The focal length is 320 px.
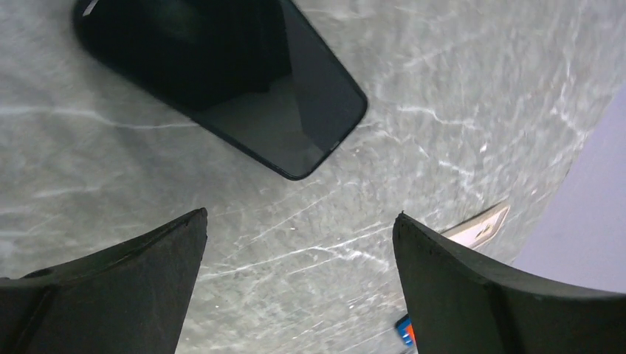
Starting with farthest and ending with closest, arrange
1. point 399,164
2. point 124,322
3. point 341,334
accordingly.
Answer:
point 341,334 > point 399,164 > point 124,322

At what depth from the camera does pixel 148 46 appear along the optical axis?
13.3 cm

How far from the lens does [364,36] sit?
19.2cm

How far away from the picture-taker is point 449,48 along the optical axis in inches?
9.14

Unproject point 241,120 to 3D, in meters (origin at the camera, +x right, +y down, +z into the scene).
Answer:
(-0.038, -0.032, 0.174)

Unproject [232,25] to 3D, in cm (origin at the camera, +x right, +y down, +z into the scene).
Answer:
(-3.6, -7.0, 14.3)

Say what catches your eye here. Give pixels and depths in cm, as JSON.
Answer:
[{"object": "glossy black phone", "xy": [244, 81], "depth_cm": 16.2}]

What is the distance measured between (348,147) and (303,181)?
4.3 centimetres

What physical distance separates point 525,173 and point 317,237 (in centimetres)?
34.9

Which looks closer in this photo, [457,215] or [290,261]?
[290,261]

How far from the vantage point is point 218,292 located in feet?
0.88

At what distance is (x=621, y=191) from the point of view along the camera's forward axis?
19.34 inches

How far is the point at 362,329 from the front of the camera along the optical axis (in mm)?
501

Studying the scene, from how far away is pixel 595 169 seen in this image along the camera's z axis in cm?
51.0

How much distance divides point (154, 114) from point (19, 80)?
51mm

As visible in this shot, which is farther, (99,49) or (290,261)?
(290,261)

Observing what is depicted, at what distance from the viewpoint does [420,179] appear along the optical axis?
320 millimetres
